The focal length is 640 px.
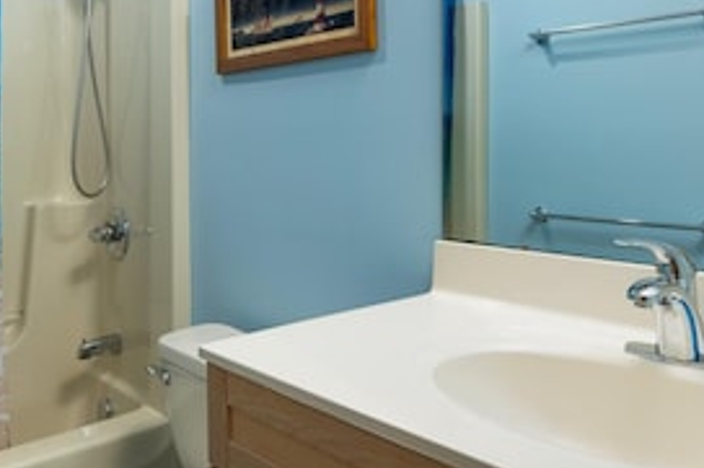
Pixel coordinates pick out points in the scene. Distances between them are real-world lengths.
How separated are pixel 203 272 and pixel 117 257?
457mm

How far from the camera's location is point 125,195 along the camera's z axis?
6.71ft

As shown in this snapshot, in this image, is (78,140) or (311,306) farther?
(78,140)

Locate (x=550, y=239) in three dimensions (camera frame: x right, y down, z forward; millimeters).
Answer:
(335, -2, 1196)

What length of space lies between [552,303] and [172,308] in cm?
111

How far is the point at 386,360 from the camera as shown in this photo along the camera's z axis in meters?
0.94

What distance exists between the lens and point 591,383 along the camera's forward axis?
999 mm

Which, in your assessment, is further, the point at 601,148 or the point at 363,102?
the point at 363,102

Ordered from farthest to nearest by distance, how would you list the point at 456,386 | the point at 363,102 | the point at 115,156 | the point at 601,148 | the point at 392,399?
the point at 115,156
the point at 363,102
the point at 601,148
the point at 456,386
the point at 392,399

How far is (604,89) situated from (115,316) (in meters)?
1.70

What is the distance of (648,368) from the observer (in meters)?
0.96

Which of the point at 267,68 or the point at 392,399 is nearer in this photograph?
the point at 392,399

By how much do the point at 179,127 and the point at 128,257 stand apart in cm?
52

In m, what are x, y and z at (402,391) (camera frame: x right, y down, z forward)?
(0.05, 0.19, 0.84)

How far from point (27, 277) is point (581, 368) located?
1825 millimetres

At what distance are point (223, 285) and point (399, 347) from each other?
884 mm

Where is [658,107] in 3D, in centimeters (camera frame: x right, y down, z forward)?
(48, -21, 108)

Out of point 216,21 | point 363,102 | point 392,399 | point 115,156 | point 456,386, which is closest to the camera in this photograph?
point 392,399

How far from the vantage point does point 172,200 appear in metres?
1.83

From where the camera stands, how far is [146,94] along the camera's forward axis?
1.89m

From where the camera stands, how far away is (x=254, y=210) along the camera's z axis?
65.2 inches

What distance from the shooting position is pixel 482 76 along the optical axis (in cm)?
123

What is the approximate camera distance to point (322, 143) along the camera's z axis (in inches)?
57.8
